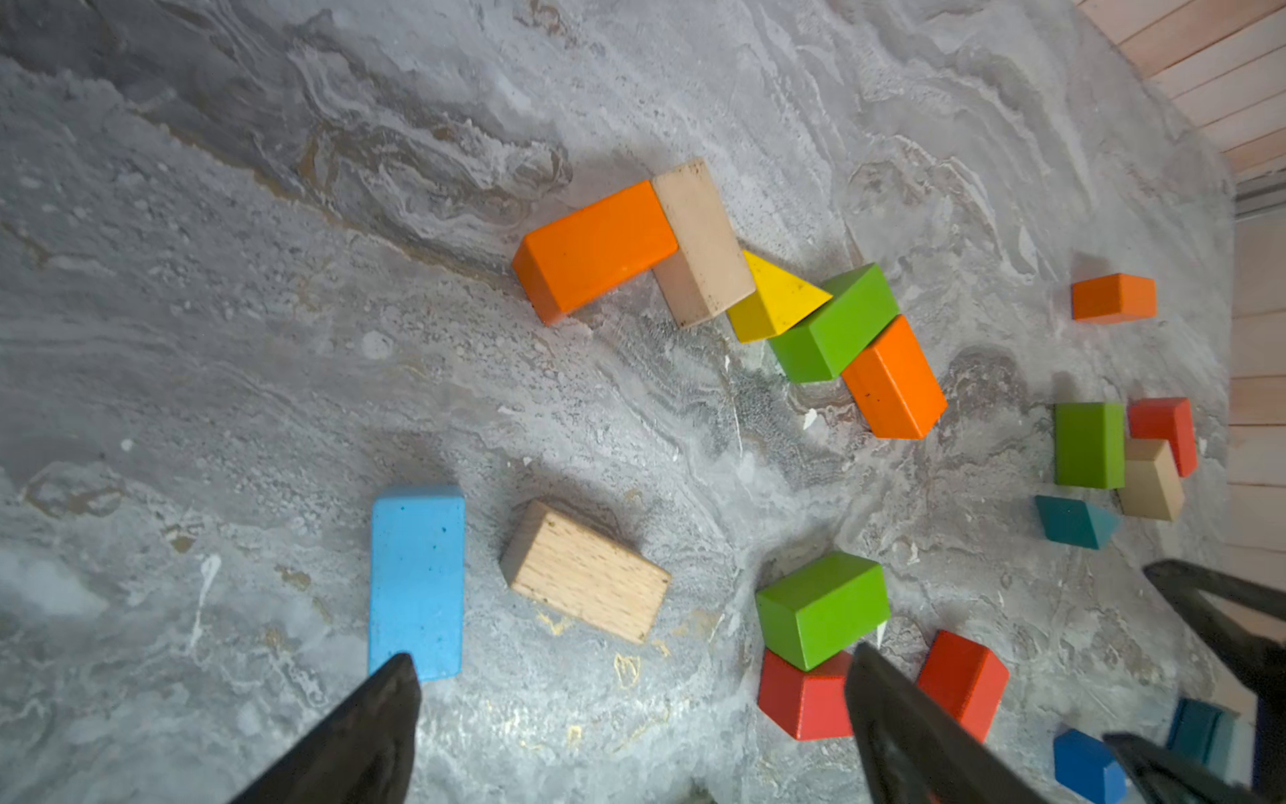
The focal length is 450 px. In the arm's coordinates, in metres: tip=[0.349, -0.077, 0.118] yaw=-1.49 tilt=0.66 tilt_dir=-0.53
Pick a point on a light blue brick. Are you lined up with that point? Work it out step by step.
Light blue brick: at (417, 578)
Spot straight below the gripper: (547, 572)
Gap right in the image ≈ -0.042 m
Gap up in the image ≈ 0.003 m
Image right, in the arm's axes = (cos(yaw), sin(yaw)) = (cos(-1.49), sin(-1.49)) = (0.081, -0.997)
Image up, in the arm's axes = (-sin(yaw), cos(yaw)) = (0.997, 0.081)
Move = gap right × image right + gap up × image up = -0.042 × (0.081, -0.997) + 0.003 × (0.997, 0.081) = (0.000, 0.042) m
Target = tip + move = (0.349, -0.077) + (0.000, 0.042) = (0.349, -0.035) m
Distance to move = √(0.000² + 0.042²) = 0.042 m
Lined up (within 0.02 m)? 0.042 ≥ 0.02, so no
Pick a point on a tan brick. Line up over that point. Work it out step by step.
Tan brick: at (585, 571)
Spot straight below the gripper: (547, 572)
Gap right in the image ≈ 0.014 m
Gap up in the image ≈ -0.001 m
Image right, in the arm's axes = (cos(yaw), sin(yaw)) = (cos(-1.49), sin(-1.49)) = (0.081, -0.997)
Image up, in the arm's axes = (-sin(yaw), cos(yaw)) = (0.997, 0.081)
Move = gap right × image right + gap up × image up = 0.014 × (0.081, -0.997) + (-0.001) × (0.997, 0.081) = (0.000, -0.014) m
Target = tip + move = (0.349, -0.077) + (0.000, -0.014) = (0.349, -0.091) m
Distance to move = √(0.000² + (-0.014)²) = 0.014 m
Lined up to begin with (within 0.02 m)? 0.014 < 0.02, so yes
